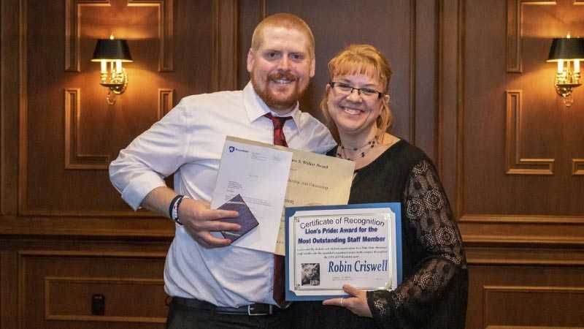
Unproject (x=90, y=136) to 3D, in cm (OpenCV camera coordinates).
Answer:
(-119, -17, 412)

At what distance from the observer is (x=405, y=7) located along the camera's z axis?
4.00 meters

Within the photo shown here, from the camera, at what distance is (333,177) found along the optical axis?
2066 mm

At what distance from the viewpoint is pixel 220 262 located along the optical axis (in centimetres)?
224

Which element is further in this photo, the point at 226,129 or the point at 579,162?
the point at 579,162

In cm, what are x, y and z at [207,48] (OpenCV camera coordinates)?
(-49, -67, 405)

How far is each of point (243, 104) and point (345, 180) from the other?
517 mm

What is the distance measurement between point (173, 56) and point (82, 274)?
1.39 metres

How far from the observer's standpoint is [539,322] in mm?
3938

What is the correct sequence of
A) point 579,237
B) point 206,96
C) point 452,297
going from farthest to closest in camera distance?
point 579,237 > point 206,96 > point 452,297

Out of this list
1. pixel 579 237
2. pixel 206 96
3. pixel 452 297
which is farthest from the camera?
pixel 579 237

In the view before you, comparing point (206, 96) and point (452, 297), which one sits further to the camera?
point (206, 96)

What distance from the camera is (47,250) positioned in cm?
414

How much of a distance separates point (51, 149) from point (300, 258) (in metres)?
2.62

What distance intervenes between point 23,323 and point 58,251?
1.63 feet

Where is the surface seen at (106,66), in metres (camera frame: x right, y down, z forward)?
(-1.08, -0.57, 4.06)

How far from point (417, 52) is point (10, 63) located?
239cm

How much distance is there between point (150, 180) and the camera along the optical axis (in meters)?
2.29

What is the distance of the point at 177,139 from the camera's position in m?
2.34

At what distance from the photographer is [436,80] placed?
13.0 feet

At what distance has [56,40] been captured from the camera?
13.5 ft

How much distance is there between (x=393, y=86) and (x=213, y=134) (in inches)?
74.8
